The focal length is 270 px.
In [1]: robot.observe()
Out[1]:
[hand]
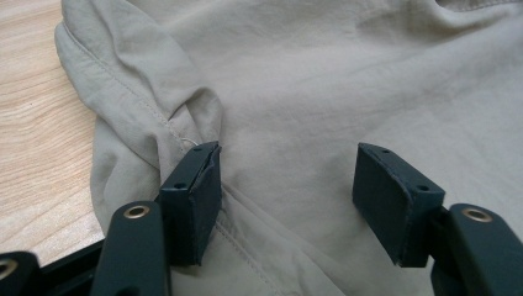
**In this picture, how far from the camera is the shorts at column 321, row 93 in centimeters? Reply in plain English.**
Looks like 12.1 cm.

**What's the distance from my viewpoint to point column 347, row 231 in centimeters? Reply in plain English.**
Its depth is about 9.6 cm.

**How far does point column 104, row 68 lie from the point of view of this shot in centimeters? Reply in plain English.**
About 11.9 cm.

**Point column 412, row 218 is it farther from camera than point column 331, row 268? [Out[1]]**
Nope

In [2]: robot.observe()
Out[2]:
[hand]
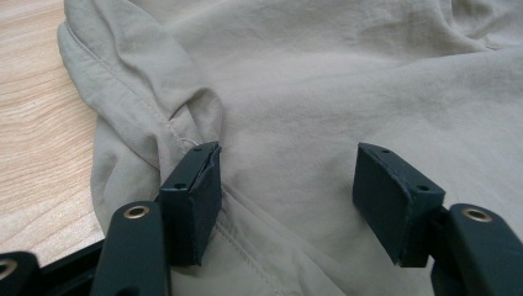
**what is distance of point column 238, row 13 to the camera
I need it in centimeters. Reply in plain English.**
Roughly 14.3 cm.

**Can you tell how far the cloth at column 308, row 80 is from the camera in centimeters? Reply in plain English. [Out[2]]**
Estimated at 13.0 cm.

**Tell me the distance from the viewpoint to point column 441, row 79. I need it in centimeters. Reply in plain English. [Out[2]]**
Roughly 12.5 cm.

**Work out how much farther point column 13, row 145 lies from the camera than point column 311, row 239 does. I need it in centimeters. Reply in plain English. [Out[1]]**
2.8 cm behind.

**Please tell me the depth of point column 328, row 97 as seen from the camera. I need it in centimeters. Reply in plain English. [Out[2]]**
12.0 cm, roughly.

